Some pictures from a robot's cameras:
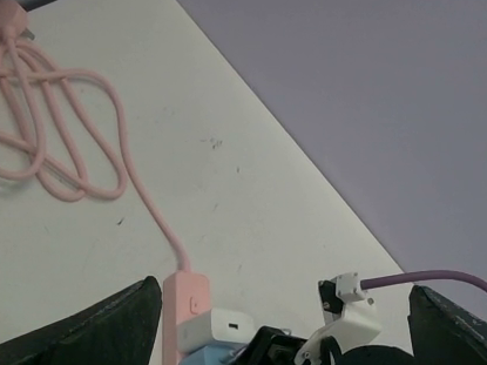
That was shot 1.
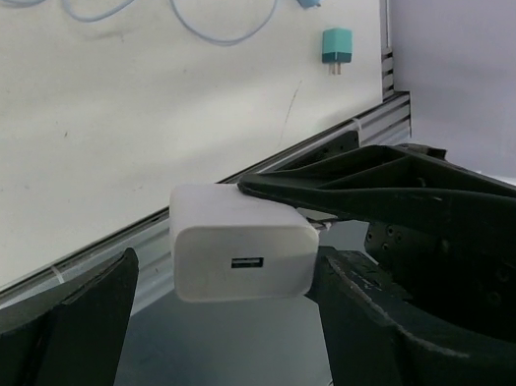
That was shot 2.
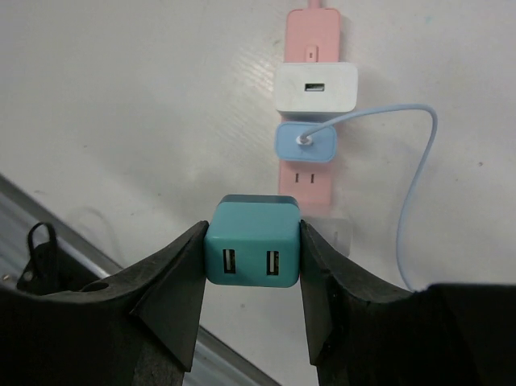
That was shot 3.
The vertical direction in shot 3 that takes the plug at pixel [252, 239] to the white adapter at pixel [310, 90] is up.
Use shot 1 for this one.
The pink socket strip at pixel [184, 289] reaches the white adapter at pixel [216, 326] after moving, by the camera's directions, 2 in to the right, 1 in down and 2 in back.
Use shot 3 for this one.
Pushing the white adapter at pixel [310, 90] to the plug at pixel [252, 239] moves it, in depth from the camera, closer
